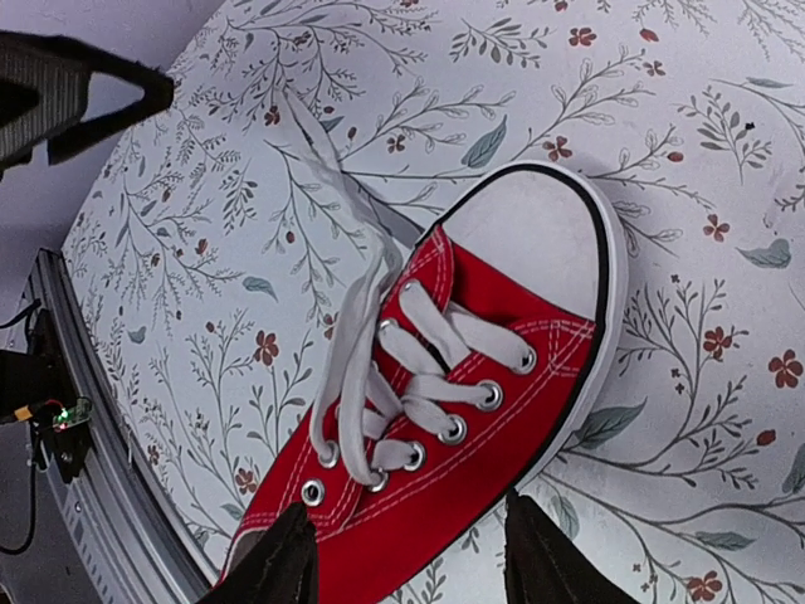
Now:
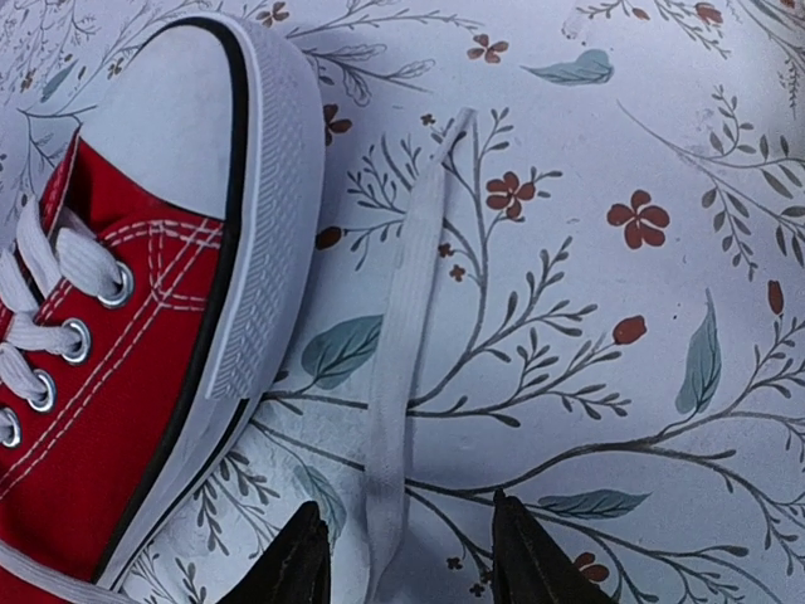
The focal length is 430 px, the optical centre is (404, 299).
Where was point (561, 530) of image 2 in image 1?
[703, 554]
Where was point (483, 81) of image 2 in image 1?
[711, 255]
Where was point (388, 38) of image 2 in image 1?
[650, 202]
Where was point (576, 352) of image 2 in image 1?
[735, 447]
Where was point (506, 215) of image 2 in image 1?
[713, 356]
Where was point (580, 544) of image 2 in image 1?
[711, 564]
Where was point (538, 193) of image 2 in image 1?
[733, 344]
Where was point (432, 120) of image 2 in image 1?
[677, 279]
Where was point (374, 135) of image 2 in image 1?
[640, 282]
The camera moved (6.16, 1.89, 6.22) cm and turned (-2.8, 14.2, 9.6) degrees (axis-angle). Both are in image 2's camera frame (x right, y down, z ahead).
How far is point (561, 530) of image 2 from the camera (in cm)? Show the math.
Match in image 1: (703, 554)
Lens distortion: too large to triangulate
Depth by eye ~ 9.3 cm
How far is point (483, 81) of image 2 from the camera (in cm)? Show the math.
Match in image 1: (711, 255)
Lens distortion: too large to triangulate
Depth by eye ~ 11.3 cm
